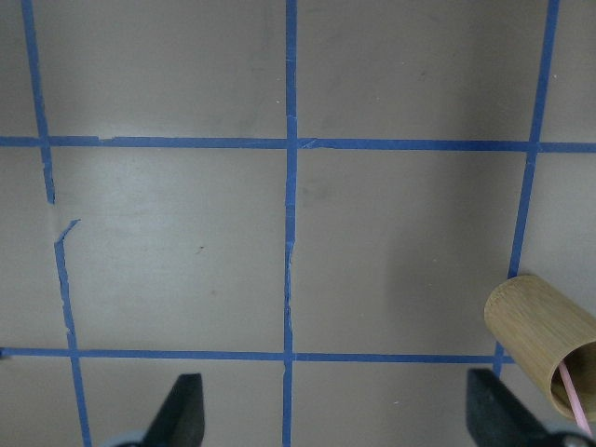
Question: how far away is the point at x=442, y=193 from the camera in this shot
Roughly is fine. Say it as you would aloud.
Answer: four hundred thirty-eight millimetres

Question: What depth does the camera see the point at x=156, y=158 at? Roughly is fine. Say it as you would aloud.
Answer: four hundred thirty-one millimetres

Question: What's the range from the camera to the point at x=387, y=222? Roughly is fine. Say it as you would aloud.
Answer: four hundred forty-seven millimetres

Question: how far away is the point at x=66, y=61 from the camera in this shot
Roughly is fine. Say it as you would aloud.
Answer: four hundred six millimetres

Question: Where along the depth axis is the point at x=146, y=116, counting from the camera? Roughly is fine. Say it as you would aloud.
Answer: four hundred twenty millimetres

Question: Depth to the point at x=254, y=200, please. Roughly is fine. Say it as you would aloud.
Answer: four hundred forty-two millimetres

